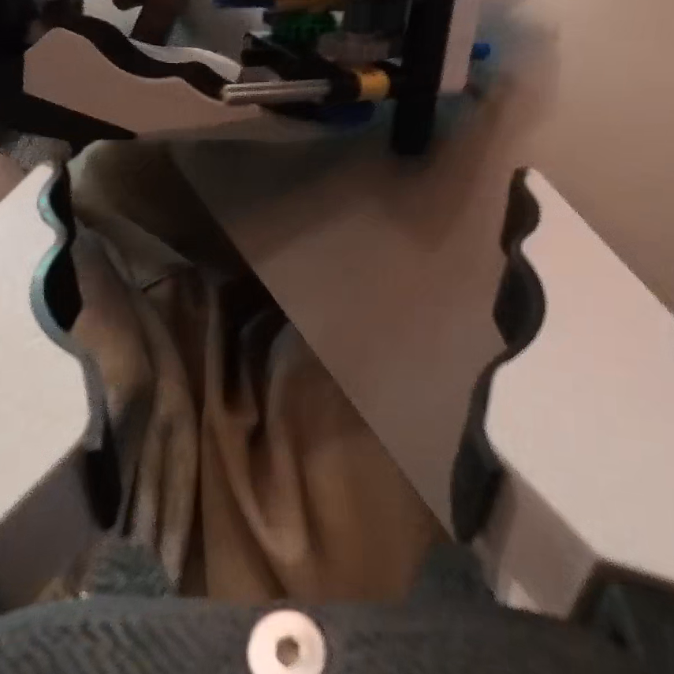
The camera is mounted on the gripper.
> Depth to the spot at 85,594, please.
7.4 cm
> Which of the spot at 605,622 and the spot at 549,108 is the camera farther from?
the spot at 549,108
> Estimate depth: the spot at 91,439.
7.2 cm
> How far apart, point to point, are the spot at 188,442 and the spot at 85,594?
18.3 cm
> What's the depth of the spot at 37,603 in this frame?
7.4 cm
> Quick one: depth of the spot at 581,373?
8.5 cm
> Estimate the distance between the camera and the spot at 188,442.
25.4 cm
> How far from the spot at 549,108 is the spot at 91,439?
13.4 cm
